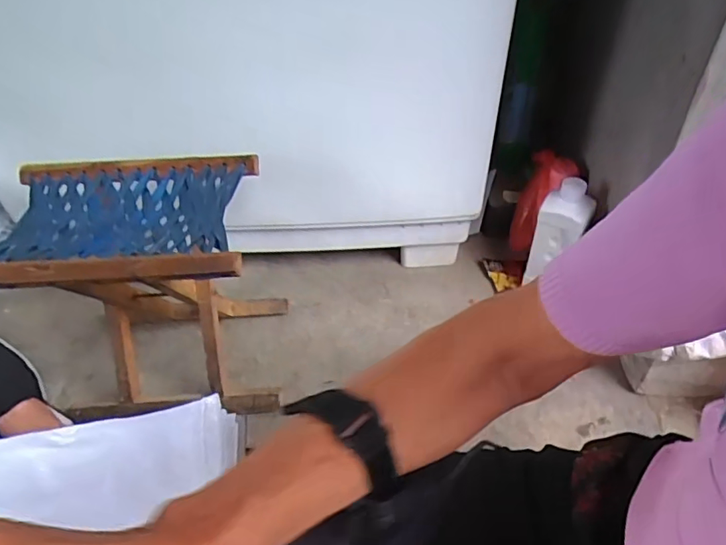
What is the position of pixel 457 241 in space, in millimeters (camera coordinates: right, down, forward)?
(166, -53, 893)

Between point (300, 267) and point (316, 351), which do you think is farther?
point (300, 267)

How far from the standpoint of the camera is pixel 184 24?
595 millimetres

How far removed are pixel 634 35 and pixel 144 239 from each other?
101.8 cm

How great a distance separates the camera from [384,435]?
275 mm

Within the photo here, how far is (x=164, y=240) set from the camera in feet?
2.061

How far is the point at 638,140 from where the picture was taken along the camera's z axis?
3.464ft

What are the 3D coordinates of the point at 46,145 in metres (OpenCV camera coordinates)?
(-0.482, -0.192, 0.844)

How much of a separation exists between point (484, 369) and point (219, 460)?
249mm

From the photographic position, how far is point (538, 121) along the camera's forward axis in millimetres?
1035

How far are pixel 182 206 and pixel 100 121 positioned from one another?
0.231 m

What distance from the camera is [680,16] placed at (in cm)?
98.0

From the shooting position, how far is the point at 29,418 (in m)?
0.667

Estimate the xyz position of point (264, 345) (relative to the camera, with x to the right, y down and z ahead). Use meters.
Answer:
(-0.154, 0.117, 0.833)

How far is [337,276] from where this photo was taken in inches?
35.91

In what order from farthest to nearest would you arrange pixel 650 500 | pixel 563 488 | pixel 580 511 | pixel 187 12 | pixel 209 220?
pixel 209 220 > pixel 187 12 > pixel 563 488 > pixel 580 511 > pixel 650 500

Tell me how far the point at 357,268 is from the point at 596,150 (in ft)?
1.848

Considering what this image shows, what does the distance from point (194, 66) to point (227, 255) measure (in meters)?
0.248

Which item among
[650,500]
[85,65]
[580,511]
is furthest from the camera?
[85,65]

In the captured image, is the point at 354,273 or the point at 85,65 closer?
the point at 85,65

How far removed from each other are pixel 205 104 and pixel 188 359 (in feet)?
1.233

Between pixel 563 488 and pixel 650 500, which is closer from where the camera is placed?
pixel 650 500

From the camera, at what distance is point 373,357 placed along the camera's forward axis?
800mm
